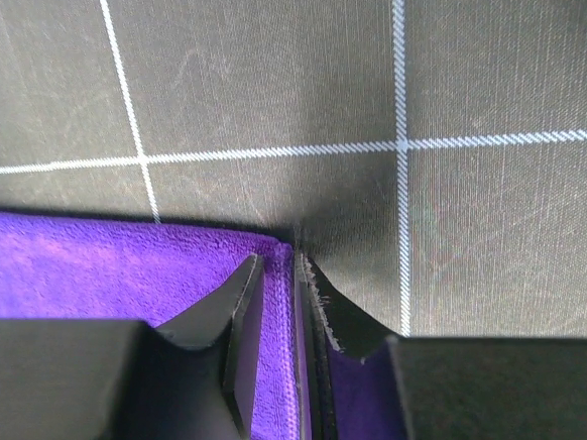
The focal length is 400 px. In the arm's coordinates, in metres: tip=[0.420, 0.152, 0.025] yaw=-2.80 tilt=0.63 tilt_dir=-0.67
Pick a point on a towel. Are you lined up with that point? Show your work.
Towel: pixel (28, 266)
Spot straight below the gripper: (281, 261)
Gap right in the picture ≈ -0.144 m
Gap up in the picture ≈ -0.029 m
Picture right, in the arm's axes = (cos(yaw), sin(yaw)) = (cos(-2.80), sin(-2.80)) = (-0.942, -0.335)
Picture up, in the arm's axes = (-sin(yaw), cos(yaw)) = (0.335, -0.942)
Move = gap right × picture right + gap up × picture up = -0.144 × (-0.942, -0.335) + (-0.029) × (0.335, -0.942) = (0.126, 0.076) m
Goal = tip + move = (0.420, 0.152) + (0.126, 0.076) = (0.546, 0.228) m
Length of the move = √(0.126² + 0.076²) = 0.147 m
Lined up (within 0.02 m)? 0.147 ≥ 0.02, so no
